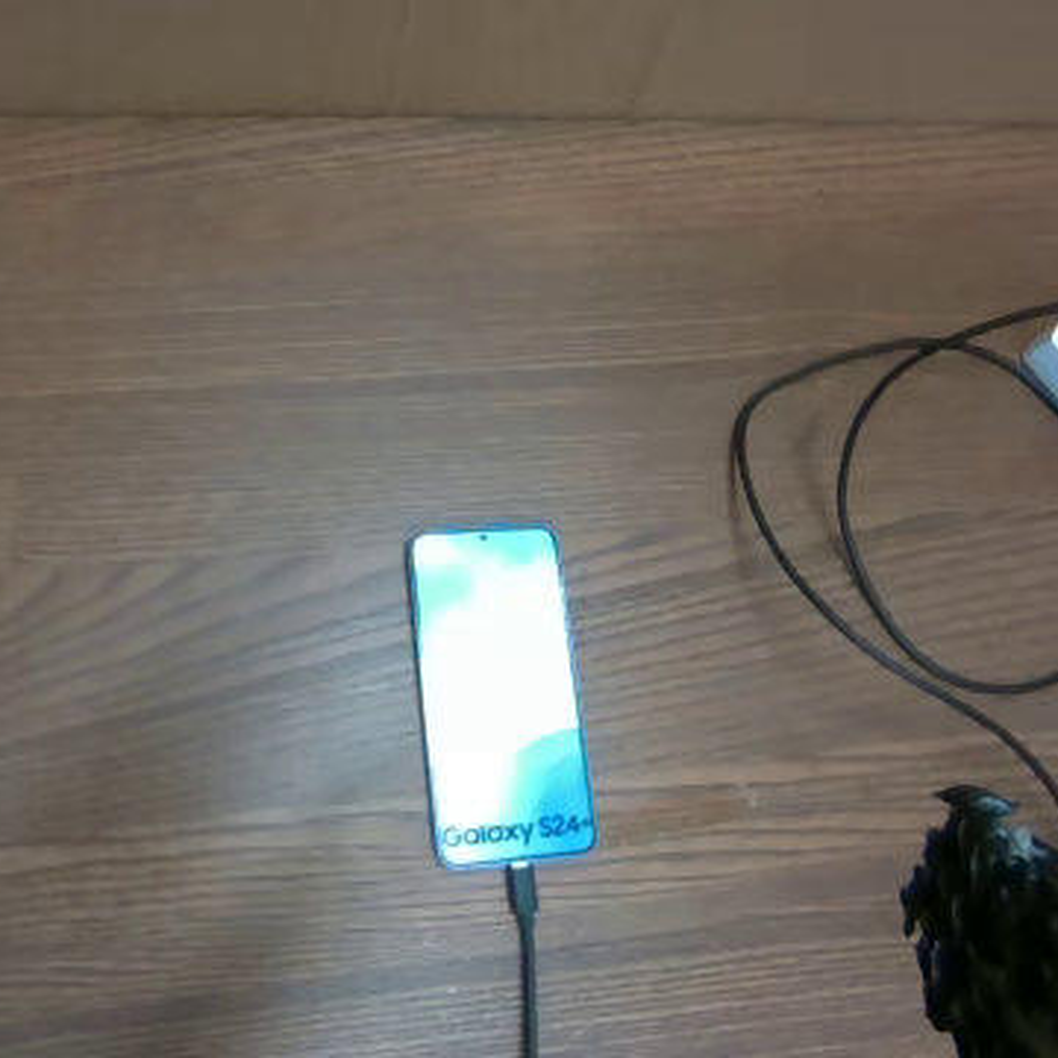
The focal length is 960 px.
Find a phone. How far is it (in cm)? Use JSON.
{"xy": [501, 709], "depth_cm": 45.3}
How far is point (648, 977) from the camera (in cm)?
43.7
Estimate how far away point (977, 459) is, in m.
0.539
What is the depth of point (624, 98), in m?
0.557
